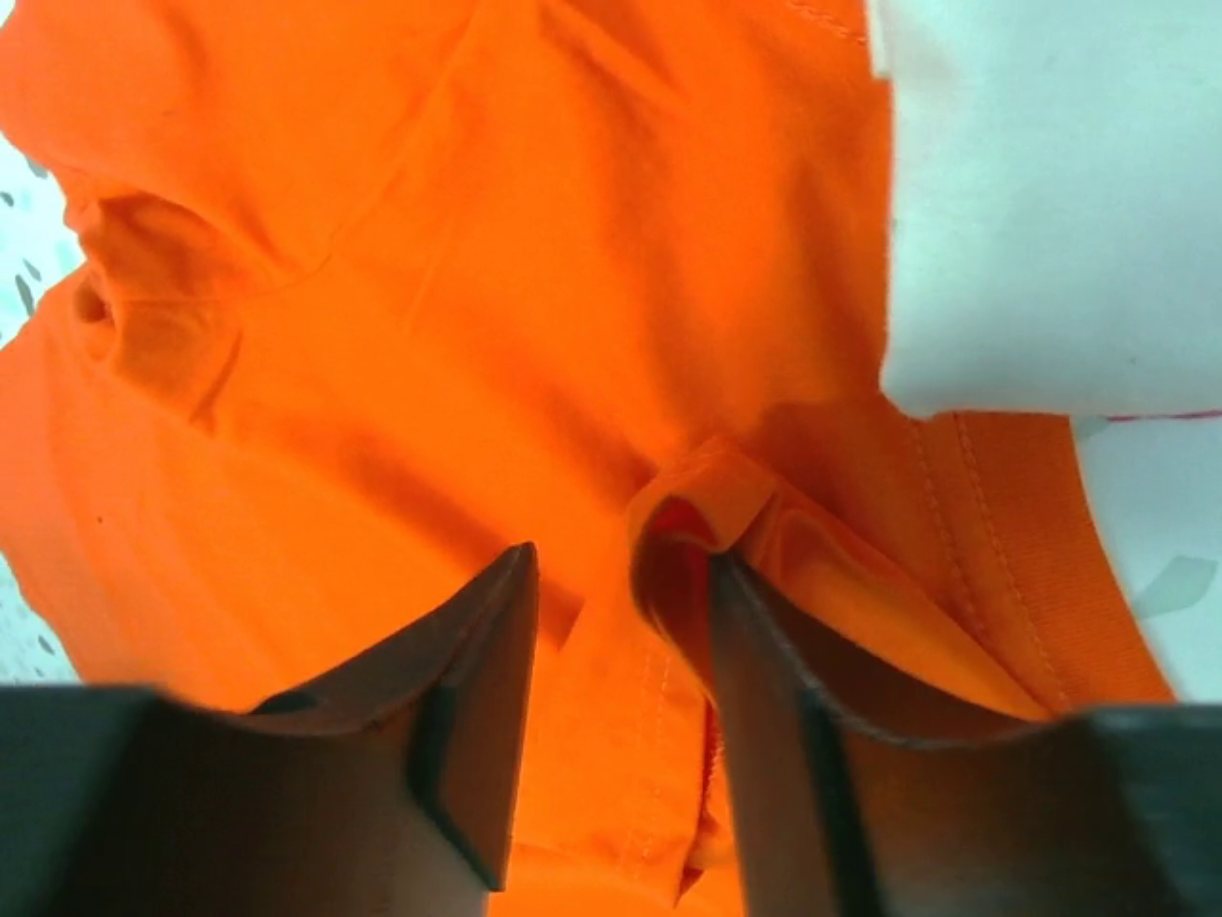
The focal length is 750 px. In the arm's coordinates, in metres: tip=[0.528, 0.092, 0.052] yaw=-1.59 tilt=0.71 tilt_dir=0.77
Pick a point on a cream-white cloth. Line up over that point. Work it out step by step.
Cream-white cloth: at (1058, 186)
Where the gripper would land: (696, 498)
Error right in the image ≈ 0.065 m
Error up in the image ≈ 0.071 m
Image right, in the arm's axes = (cos(yaw), sin(yaw)) = (cos(-1.59), sin(-1.59)) = (-0.019, -1.000)
Image up, in the arm's axes = (-sin(yaw), cos(yaw)) = (1.000, -0.019)
Move = error right × image right + error up × image up = 0.065 × (-0.019, -1.000) + 0.071 × (1.000, -0.019) = (0.070, -0.066) m
Target = tip + move = (0.528, 0.092) + (0.070, -0.066) = (0.598, 0.026) m
Length of the move = √(0.070² + (-0.066)²) = 0.096 m
Lined up already (within 0.02 m)? 0.096 ≥ 0.02, so no
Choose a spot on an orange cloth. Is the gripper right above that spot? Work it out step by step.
Orange cloth: at (451, 281)
Where the gripper would land: (696, 498)
Error right in the image ≈ -0.067 m
Error up in the image ≈ 0.045 m
Image right, in the arm's axes = (cos(yaw), sin(yaw)) = (cos(-1.59), sin(-1.59)) = (-0.019, -1.000)
Image up, in the arm's axes = (-sin(yaw), cos(yaw)) = (1.000, -0.019)
Move = error right × image right + error up × image up = -0.067 × (-0.019, -1.000) + 0.045 × (1.000, -0.019) = (0.046, 0.066) m
Target = tip + move = (0.528, 0.092) + (0.046, 0.066) = (0.574, 0.158) m
Length of the move = √(0.046² + 0.066²) = 0.080 m
Lined up (within 0.02 m)? 0.080 ≥ 0.02, so no
